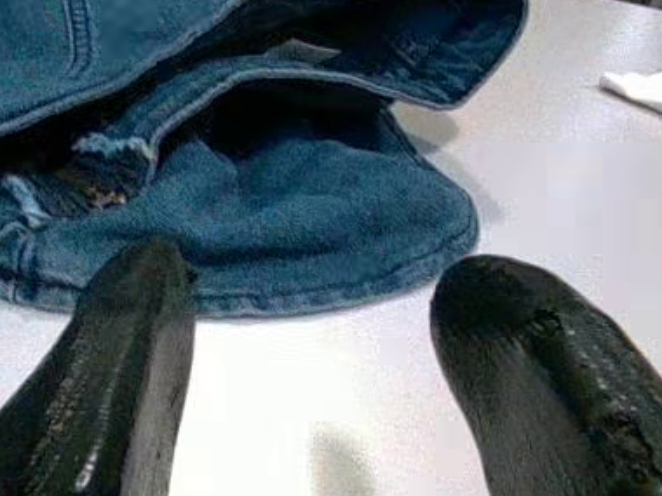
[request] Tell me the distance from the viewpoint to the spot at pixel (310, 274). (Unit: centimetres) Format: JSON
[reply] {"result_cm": 21.7}
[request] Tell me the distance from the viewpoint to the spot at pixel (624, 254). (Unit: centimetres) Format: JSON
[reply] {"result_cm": 28.1}
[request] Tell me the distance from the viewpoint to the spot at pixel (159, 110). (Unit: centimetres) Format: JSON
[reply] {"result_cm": 22.1}
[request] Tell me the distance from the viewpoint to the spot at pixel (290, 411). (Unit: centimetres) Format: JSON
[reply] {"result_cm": 18.0}
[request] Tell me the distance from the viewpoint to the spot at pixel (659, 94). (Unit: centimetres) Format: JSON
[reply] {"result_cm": 44.5}
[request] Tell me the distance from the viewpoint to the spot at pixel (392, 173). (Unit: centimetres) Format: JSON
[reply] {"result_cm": 25.1}
